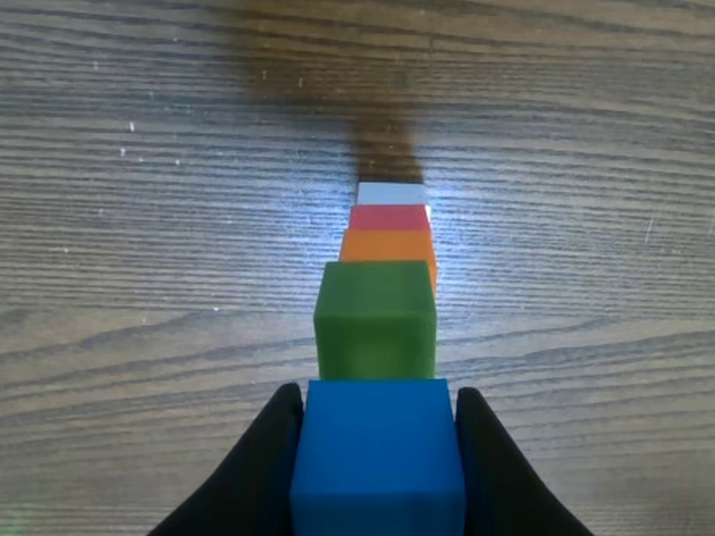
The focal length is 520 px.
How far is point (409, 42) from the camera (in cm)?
18.3
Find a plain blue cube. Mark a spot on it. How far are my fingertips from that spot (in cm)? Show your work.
Where the fingertips would meet: at (387, 415), depth ≈ 9.9 cm
Plain blue cube: at (379, 487), depth ≈ 7.3 cm
Forward = object depth - fingertip depth = 7.3 - 9.9 = -2.6 cm
Right of the fingertips ≈ -0.1 cm
Down from the fingertips ≈ 0.2 cm
Total distance = √(forward² + right² + down²) = √((-2.6)² + (-0.1)² + 0.2²) = 2.6 cm
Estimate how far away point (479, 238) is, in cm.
21.4
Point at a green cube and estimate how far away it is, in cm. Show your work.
Location: (376, 314)
Edges: (314, 319), (435, 319)
Size in the image = 435 - 314 = 121 px
Physical size ≈ 2.6 cm
Distance = focal length × physical size / size in the image = 520 × 2.6 / 121 = 11.2 cm
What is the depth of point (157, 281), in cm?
21.9
